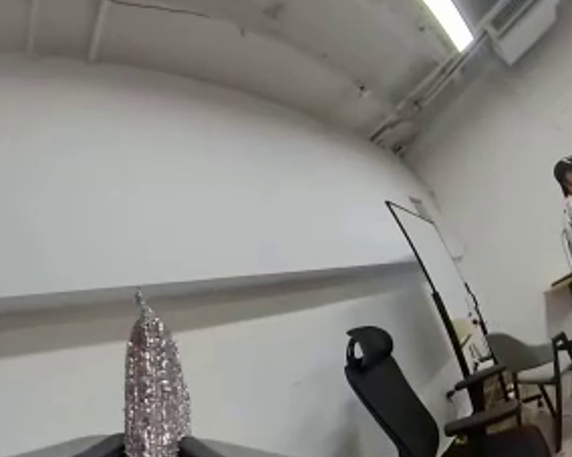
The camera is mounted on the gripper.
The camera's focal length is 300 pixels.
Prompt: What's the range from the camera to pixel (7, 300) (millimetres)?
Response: 618 millimetres.

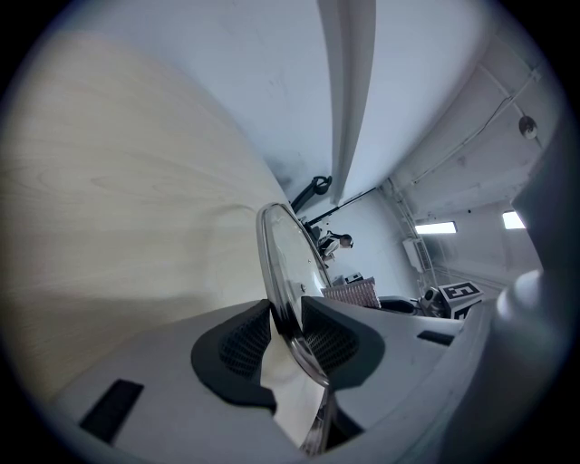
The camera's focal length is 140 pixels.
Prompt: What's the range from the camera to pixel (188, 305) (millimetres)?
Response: 85 millimetres.

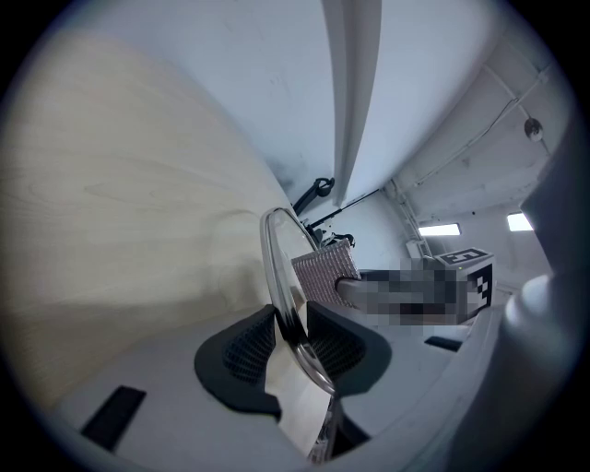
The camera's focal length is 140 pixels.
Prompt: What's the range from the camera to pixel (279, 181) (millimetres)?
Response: 1351 millimetres.

